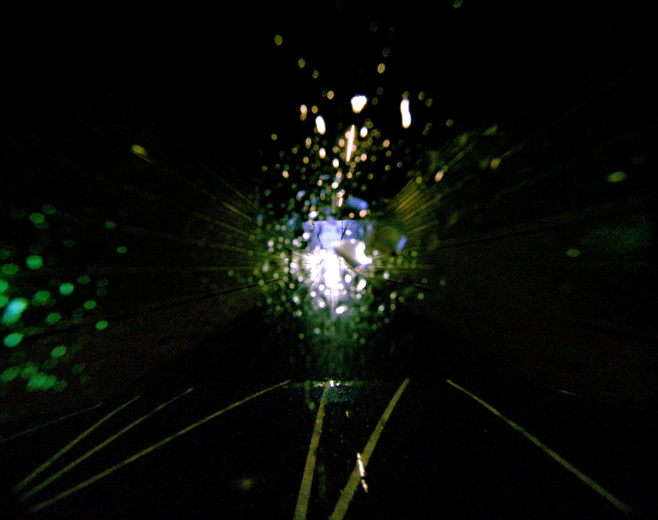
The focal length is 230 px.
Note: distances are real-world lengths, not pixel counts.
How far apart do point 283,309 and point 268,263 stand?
7.54 feet

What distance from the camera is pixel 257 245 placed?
25.6 feet

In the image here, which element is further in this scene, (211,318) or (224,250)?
(224,250)

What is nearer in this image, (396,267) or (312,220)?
(396,267)

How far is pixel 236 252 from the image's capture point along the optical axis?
6144 millimetres

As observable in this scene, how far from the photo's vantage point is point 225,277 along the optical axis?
18.1 ft

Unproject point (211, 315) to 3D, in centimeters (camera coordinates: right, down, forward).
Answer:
(-246, 111, 478)

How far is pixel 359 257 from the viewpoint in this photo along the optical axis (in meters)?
19.8

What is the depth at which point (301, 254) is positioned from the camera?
18986 mm

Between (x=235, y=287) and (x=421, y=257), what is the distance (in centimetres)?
489

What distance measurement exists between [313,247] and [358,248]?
11.5 metres

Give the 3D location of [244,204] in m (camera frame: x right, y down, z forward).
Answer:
(-2.45, -1.67, 6.58)

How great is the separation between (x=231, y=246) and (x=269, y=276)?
3616 mm

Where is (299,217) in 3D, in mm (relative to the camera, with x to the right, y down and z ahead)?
(-2429, -3513, 18131)

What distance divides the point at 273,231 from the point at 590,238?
9.41 m

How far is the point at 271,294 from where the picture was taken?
9.66 metres

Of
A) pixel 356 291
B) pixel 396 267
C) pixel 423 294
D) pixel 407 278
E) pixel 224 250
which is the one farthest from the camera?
pixel 356 291

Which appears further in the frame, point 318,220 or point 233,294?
point 318,220

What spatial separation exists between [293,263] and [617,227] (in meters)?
13.9

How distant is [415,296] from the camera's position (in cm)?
644

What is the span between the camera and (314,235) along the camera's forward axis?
34.3 metres

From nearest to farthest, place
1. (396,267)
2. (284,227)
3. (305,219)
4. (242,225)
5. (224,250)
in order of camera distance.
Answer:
(224,250) → (242,225) → (396,267) → (284,227) → (305,219)

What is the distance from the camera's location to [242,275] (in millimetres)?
6569
